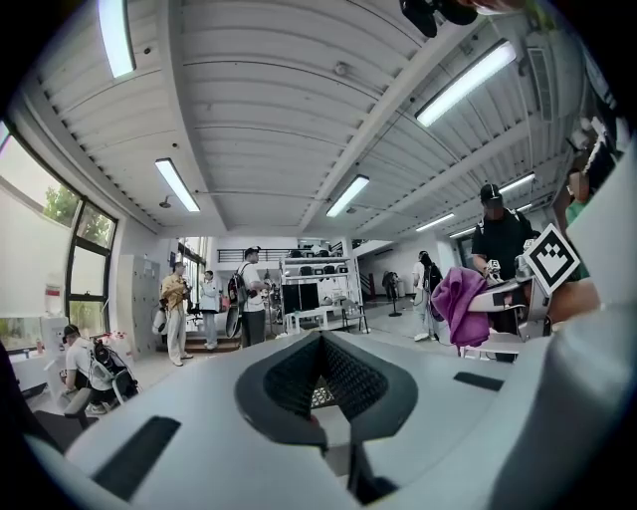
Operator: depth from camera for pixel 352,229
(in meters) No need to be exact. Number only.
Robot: 4.87
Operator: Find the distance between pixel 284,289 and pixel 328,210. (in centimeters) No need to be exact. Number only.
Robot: 169
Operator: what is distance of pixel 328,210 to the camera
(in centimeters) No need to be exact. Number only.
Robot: 285
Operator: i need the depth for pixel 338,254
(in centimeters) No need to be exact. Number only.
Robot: 426
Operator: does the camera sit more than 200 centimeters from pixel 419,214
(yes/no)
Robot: yes
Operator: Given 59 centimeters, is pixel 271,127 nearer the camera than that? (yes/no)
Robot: no
